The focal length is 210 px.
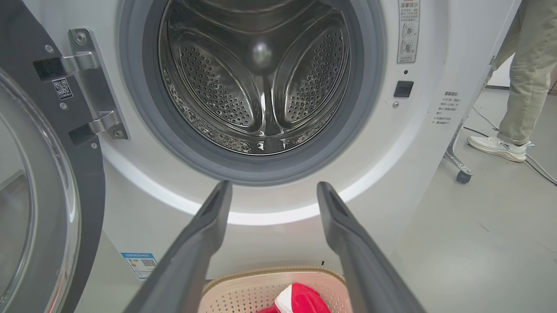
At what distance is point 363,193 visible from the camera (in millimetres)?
347

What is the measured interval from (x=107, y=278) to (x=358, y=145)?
633 millimetres

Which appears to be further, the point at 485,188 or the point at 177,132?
the point at 485,188

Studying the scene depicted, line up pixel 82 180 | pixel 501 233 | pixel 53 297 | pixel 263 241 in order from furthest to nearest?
pixel 501 233 → pixel 263 241 → pixel 82 180 → pixel 53 297

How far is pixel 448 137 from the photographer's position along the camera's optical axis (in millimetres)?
300

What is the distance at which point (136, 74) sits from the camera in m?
0.258

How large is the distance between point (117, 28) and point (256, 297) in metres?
0.474

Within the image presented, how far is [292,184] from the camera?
1.175 feet

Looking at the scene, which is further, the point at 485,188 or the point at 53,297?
the point at 485,188

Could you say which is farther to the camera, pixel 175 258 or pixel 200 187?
pixel 200 187

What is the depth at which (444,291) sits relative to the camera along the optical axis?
1.635 feet

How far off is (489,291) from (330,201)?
28.34 inches

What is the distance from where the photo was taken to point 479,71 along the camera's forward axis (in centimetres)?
25.1

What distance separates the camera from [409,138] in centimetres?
30.0

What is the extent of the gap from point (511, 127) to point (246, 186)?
144.5 centimetres

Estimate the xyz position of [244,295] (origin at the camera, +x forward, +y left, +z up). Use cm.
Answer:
(40.2, 6.3, -26.8)

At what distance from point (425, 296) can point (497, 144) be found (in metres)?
1.110

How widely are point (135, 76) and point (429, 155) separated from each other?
1.365 feet

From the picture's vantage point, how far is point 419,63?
26.0 centimetres

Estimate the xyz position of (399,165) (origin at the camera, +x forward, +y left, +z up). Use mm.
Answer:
(321, -183, -18)

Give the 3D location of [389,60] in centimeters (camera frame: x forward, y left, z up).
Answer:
(25.9, -13.7, 11.5)

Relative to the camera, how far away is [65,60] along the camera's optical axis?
8.14 inches

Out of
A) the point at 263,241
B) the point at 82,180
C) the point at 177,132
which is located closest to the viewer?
the point at 82,180
